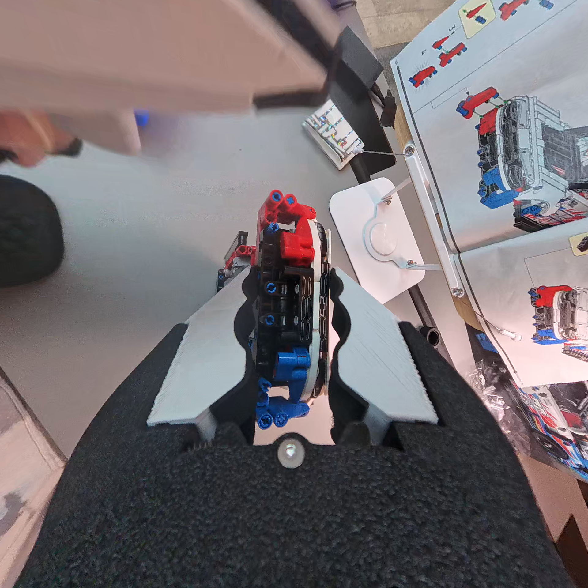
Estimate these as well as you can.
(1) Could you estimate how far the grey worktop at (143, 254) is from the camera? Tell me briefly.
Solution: The grey worktop at (143, 254) has a depth from the camera of 33.6 cm.
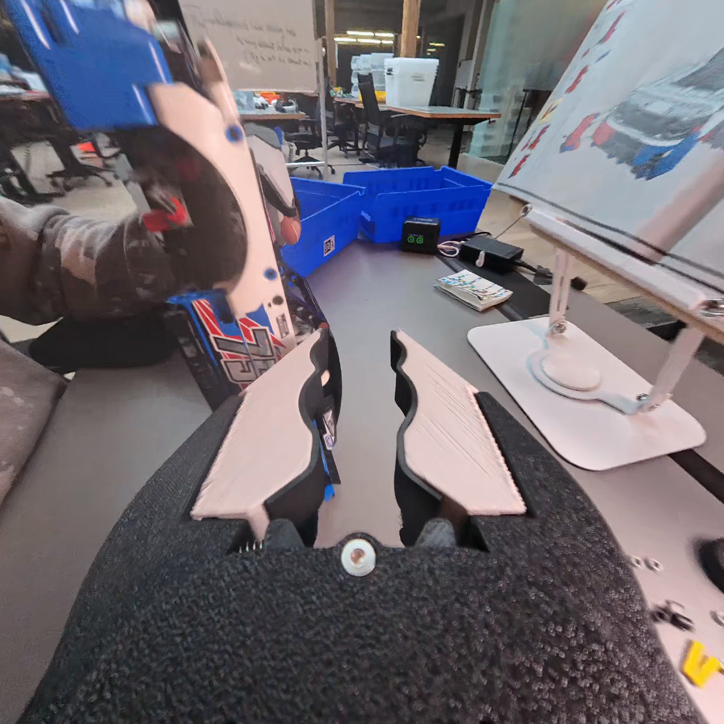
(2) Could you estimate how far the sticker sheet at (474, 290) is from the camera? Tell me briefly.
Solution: The sticker sheet at (474, 290) has a depth from the camera of 50.2 cm.
